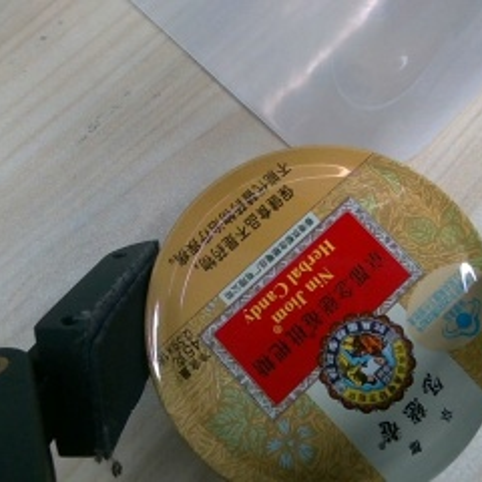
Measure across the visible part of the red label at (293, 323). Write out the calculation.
Actual size ≈ 3.3 cm
Endpoints: (245, 369), (380, 243)
Size in the image = √((380 - 245)² + (369 - 243)²) = 185 px
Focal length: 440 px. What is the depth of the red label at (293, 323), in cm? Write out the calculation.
Depth = focal length × actual size / size in the image = 440 × 3.3 / 185 = 7.8 cm
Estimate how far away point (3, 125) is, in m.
0.126
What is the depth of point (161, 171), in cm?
12.5
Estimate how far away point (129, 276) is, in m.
0.081
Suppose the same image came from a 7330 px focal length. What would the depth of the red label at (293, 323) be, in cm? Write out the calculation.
Depth = focal length × actual size / size in the image = 7330 × 3.3 / 185 = 130.8 cm
